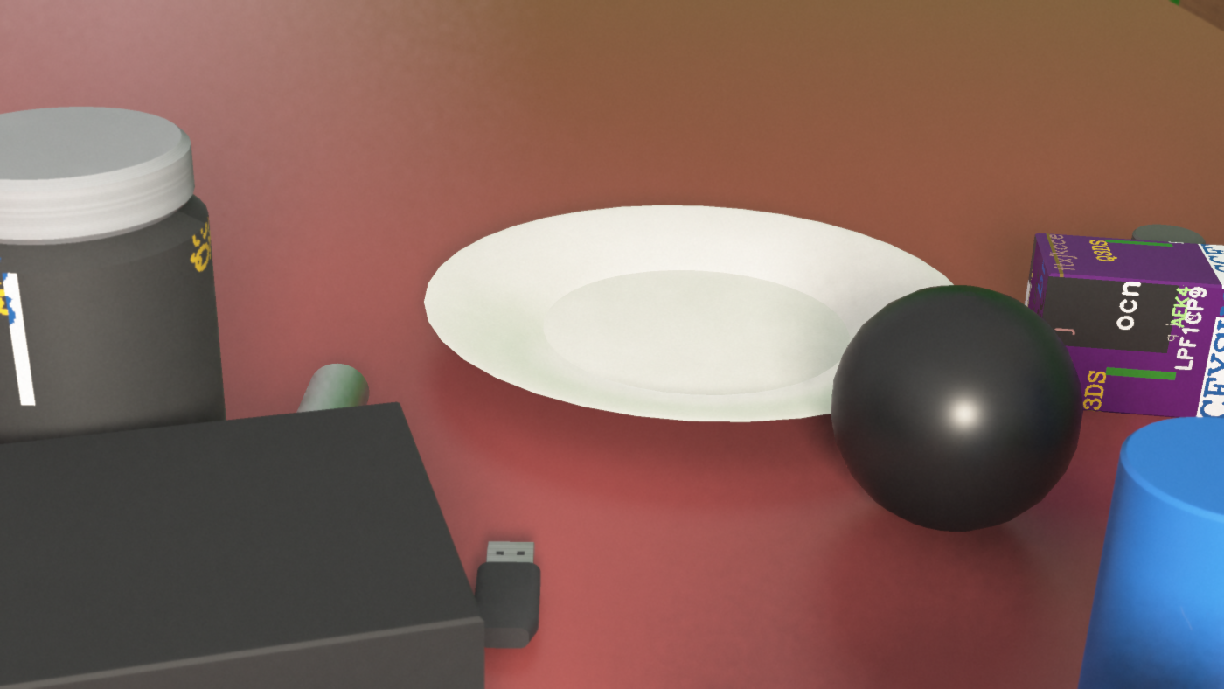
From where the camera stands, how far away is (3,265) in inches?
13.66

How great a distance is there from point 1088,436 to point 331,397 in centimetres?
22.8

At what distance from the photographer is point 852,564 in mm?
414

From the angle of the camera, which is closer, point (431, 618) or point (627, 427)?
point (431, 618)

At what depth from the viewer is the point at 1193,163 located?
2.419 ft

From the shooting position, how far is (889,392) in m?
0.401

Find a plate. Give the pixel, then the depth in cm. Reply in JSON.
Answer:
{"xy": [670, 309], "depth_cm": 55.4}

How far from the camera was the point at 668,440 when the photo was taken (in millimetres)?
474

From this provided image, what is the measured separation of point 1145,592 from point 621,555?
0.527 feet

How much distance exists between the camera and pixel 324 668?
0.286 m

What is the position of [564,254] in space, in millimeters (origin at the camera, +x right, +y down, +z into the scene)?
(-18, -33, 582)

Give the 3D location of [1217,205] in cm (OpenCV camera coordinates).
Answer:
(26.2, -6.0, 68.3)

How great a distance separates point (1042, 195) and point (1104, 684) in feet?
1.383

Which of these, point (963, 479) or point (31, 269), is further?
point (963, 479)

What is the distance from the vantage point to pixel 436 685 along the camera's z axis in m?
0.294

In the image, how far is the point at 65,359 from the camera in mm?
356

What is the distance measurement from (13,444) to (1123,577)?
23.3 cm
